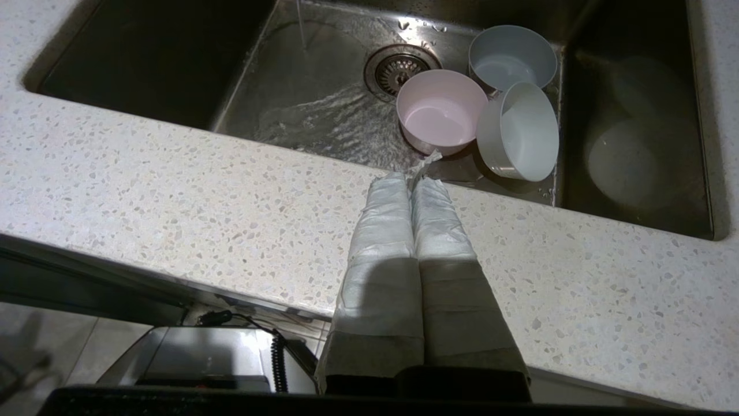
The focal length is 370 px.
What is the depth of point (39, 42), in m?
0.283
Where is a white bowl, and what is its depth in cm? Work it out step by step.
Location: (442, 100)
Opposite edges: (423, 152), (452, 71)
Span in pixels = sqrt((452 - 423)**2 + (152 - 71)**2) = 86 px
Actual span ~ 11.3 cm
Distance = focal length * actual span / span in pixels = 370 * 11.3 / 86 = 48.6 cm
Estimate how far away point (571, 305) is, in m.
0.203
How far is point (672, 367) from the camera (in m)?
0.192
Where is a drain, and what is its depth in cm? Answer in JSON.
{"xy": [399, 61], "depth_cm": 55.6}
